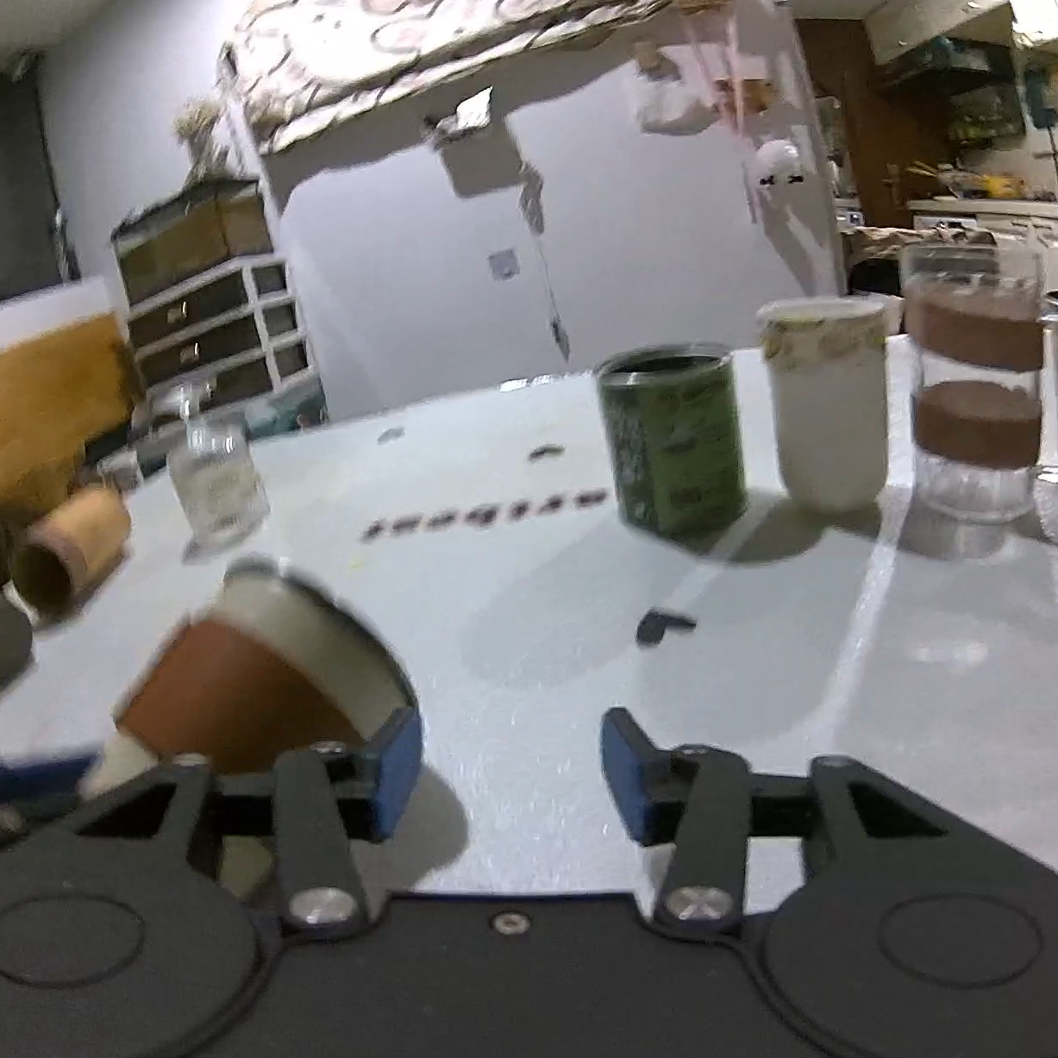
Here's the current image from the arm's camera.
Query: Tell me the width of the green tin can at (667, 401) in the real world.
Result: Somewhere near 2.5 inches.
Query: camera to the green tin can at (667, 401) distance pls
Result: Close to 11.1 inches.
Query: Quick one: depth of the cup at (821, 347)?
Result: Maybe 9.7 inches.
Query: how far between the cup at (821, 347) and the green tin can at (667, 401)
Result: Straight line: 3.0 inches.
